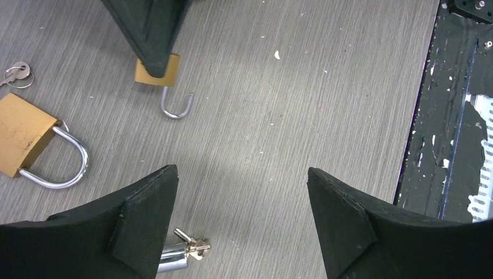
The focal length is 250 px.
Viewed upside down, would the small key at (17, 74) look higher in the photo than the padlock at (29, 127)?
no
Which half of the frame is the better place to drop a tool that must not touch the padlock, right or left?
right
